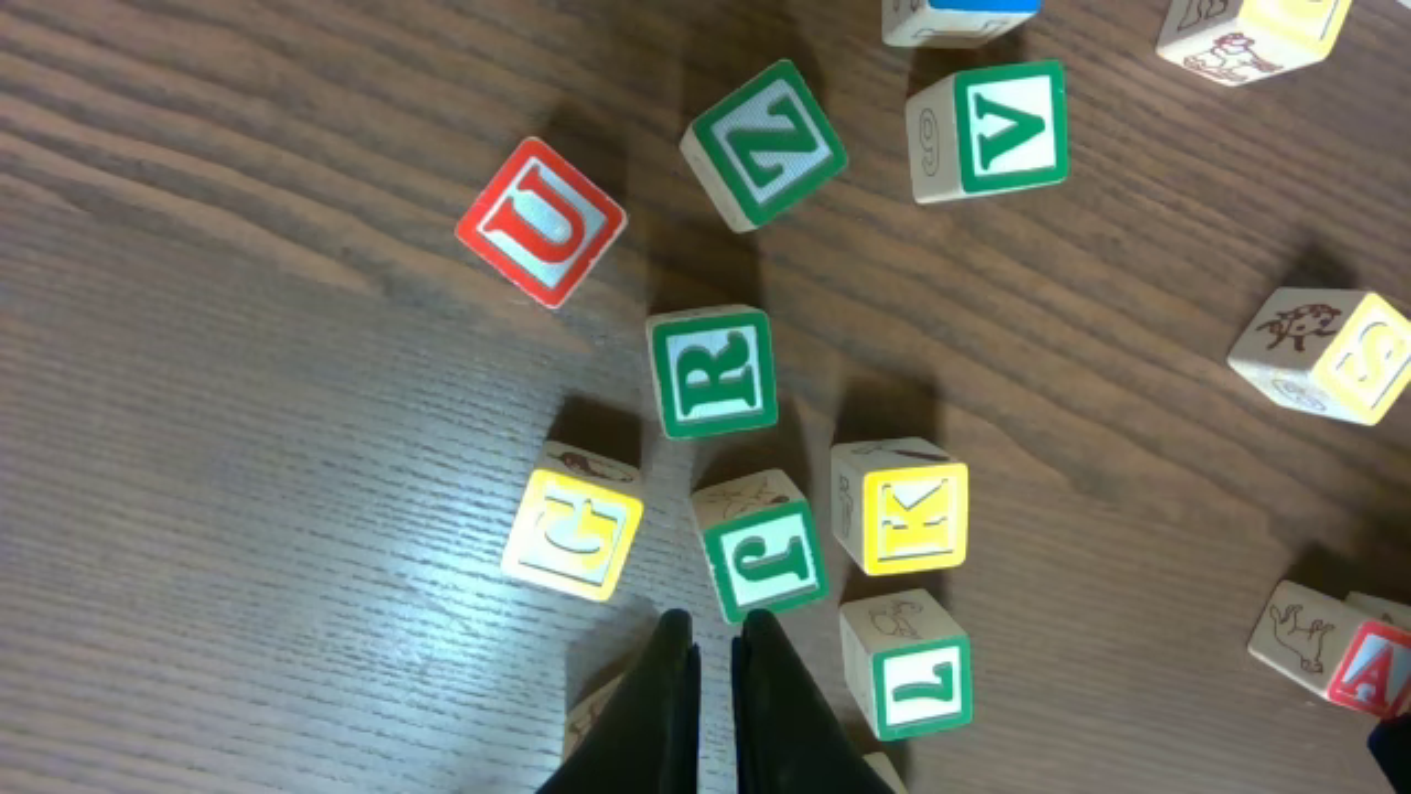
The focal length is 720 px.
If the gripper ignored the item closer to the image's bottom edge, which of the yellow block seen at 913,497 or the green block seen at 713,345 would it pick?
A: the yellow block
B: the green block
B
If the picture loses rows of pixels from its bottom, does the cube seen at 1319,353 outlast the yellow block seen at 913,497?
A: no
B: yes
B
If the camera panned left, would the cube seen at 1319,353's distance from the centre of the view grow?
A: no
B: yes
B
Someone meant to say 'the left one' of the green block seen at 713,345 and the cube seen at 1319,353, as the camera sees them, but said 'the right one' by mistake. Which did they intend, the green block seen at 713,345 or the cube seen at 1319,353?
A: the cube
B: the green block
B
